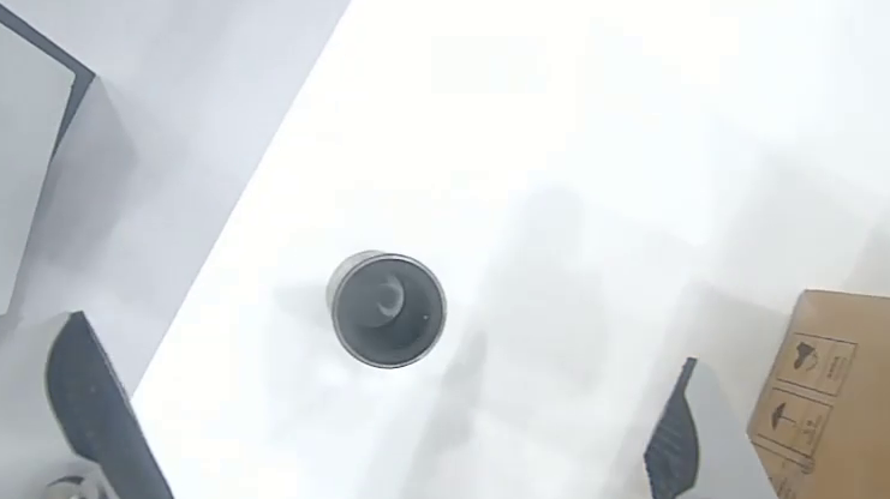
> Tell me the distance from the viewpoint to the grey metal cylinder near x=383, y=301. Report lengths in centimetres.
approx. 25.7 cm
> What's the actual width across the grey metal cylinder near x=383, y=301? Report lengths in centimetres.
approx. 5.2 cm
